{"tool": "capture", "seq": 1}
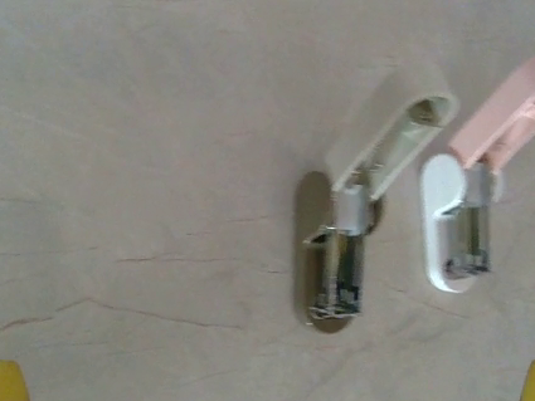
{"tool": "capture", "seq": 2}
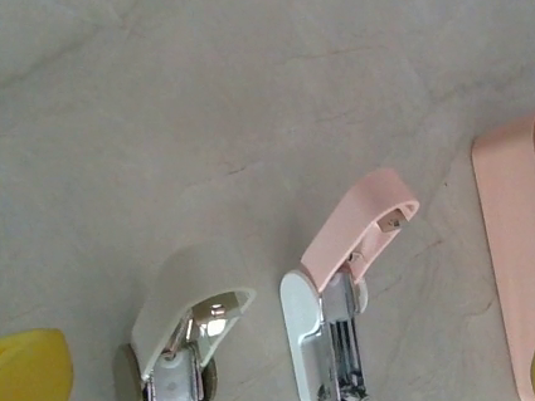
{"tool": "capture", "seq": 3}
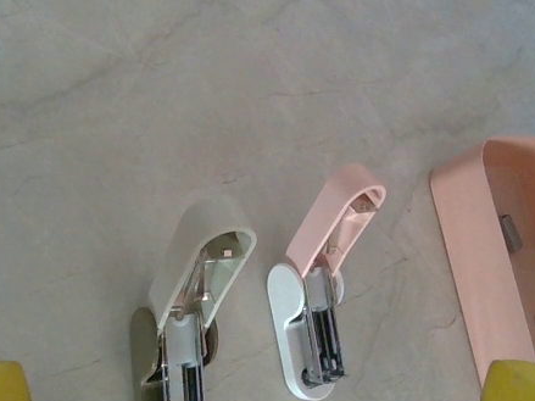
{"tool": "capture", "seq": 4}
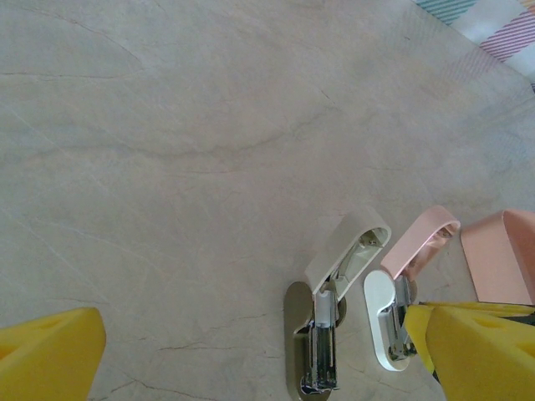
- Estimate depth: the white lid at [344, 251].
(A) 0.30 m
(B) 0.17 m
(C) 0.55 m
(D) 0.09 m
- B
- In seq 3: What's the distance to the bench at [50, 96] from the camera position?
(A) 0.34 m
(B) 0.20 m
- B
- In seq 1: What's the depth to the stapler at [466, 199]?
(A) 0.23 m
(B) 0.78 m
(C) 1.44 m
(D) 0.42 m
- A
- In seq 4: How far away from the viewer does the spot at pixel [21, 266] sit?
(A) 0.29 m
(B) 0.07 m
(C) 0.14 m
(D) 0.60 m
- C
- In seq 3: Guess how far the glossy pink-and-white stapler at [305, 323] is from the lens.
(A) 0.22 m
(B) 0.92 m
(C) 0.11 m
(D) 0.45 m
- A
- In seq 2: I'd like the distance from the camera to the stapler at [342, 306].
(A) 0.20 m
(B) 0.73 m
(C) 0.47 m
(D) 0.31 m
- A
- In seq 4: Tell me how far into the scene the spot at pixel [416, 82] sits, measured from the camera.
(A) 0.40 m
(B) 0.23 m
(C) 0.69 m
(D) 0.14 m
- A
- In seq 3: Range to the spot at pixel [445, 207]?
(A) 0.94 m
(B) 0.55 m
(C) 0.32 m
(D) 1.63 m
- C
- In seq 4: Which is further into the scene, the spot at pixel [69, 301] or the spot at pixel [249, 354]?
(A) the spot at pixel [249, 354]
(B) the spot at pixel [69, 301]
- A
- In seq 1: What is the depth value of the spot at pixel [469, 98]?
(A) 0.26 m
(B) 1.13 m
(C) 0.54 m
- A
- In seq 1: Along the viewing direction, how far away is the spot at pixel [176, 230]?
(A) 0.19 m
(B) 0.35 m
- A
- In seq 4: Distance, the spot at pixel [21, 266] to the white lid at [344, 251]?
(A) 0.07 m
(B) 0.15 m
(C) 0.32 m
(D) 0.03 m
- B
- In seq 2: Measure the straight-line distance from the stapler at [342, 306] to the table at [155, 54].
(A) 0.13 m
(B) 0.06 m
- A
